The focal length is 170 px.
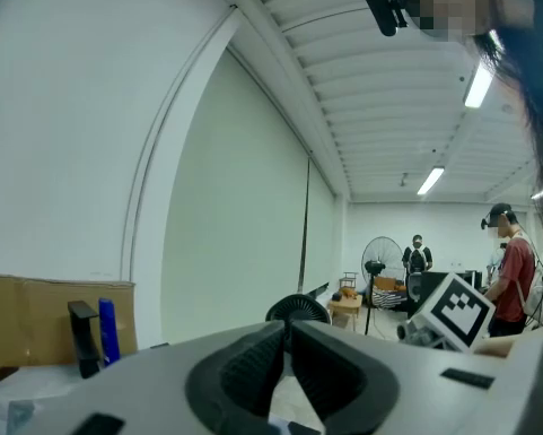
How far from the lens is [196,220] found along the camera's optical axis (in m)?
0.82

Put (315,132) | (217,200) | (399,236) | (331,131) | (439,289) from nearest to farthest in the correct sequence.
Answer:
(439,289) → (217,200) → (315,132) → (331,131) → (399,236)

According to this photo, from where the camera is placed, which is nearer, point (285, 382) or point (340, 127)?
point (285, 382)

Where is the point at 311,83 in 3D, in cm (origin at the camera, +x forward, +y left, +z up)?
(157.2, -38.8, 144.6)

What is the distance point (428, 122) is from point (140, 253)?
294.8 cm

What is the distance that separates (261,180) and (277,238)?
52.6 cm

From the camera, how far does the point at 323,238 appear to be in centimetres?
279.9

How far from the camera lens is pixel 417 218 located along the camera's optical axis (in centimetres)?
325.9

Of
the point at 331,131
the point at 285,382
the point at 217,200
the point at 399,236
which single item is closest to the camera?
the point at 217,200

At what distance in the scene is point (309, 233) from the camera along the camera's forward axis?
2231 mm

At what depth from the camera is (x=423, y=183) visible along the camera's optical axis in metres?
2.34

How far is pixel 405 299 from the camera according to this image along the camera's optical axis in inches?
105.64

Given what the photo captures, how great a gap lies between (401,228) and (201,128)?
4.32 m

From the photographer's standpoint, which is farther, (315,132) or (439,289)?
(315,132)

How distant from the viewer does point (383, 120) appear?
5.941ft

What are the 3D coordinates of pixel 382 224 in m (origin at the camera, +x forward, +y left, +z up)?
(3.614, -2.646, -0.111)

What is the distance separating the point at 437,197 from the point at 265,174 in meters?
4.30

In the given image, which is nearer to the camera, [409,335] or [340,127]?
[409,335]

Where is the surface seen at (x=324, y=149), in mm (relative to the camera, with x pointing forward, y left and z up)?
(2288, -731, 971)

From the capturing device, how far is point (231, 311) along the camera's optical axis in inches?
38.04

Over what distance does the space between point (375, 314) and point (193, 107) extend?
393.9 centimetres

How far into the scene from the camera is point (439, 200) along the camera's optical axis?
9.852 ft

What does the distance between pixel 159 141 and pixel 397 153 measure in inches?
123.16
